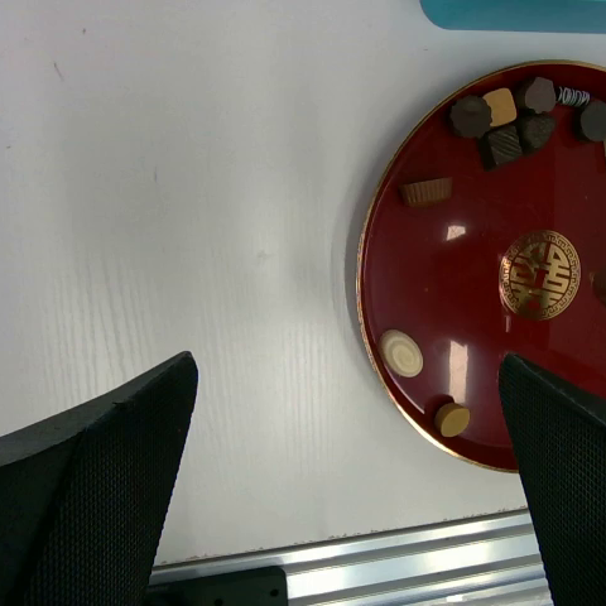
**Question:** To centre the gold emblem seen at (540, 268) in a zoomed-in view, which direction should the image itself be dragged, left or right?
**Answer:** left

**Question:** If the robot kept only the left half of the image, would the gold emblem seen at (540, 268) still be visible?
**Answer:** no

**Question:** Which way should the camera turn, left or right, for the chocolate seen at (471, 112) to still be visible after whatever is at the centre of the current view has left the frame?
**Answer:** right

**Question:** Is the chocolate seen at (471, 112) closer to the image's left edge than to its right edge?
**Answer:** no

